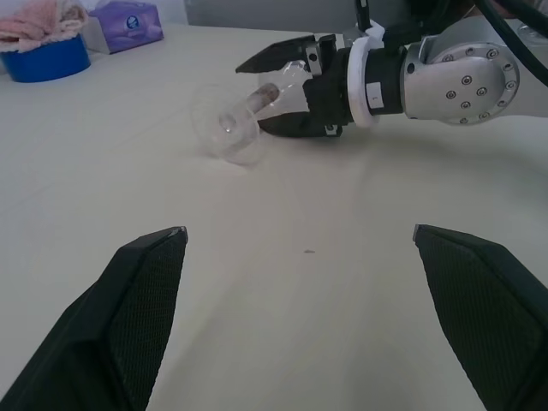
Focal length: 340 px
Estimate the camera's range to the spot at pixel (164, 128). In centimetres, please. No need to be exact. 34 centimetres
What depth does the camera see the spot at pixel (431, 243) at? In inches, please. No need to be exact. 4 inches
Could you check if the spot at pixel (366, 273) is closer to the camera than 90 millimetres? No
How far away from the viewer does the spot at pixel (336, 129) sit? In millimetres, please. 273 millimetres
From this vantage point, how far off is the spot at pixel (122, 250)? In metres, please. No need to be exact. 0.08 metres
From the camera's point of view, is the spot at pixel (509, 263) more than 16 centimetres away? No
